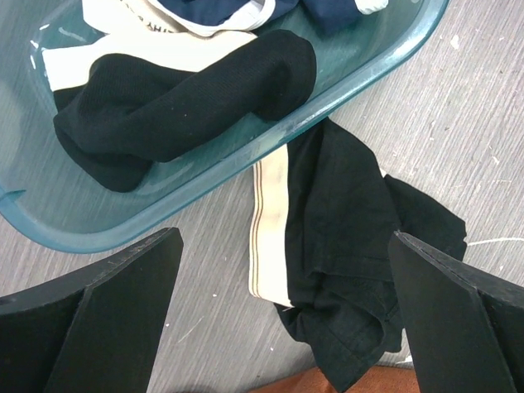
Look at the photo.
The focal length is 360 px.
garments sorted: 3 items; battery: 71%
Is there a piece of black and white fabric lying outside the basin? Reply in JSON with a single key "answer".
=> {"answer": "yes"}
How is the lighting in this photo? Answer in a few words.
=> Bright and fairly even
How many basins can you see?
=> You can see one basin.
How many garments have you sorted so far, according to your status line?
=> You have sorted 3 items so far.
Estimate the distance between the fingertips and the teal basin at column 390, row 53. Measure in centimeters. Just the number.
=> 14.7
